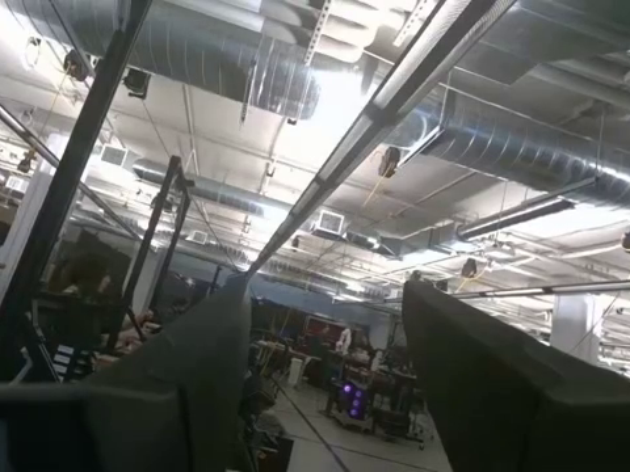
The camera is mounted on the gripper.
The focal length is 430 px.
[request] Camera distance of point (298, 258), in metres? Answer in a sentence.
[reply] Along the camera's viewing axis, point (298, 258) is 5.513 m out.
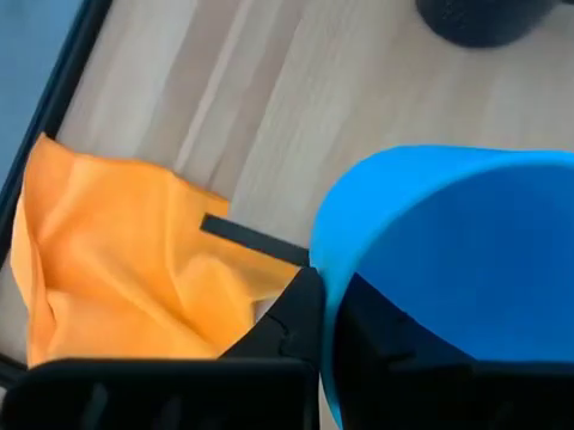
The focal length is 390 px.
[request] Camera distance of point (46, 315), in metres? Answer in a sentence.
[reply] Along the camera's viewing axis, point (46, 315) is 0.376 m out.
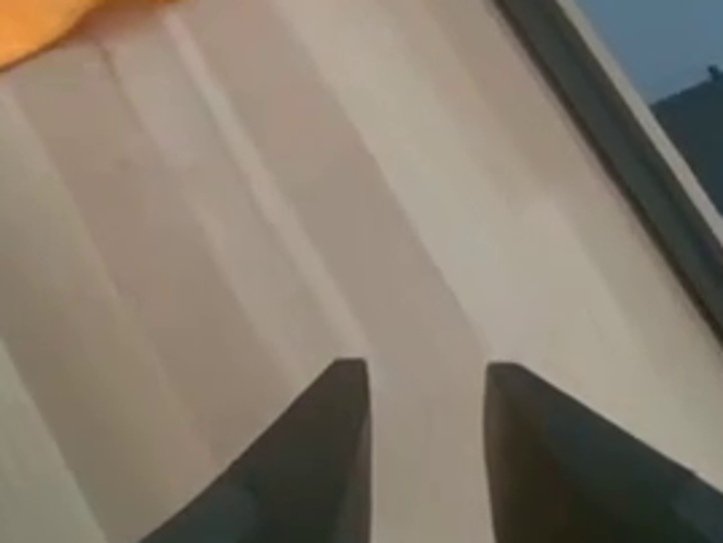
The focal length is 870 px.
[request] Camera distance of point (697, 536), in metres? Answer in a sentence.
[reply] Along the camera's viewing axis, point (697, 536) is 0.068 m out.
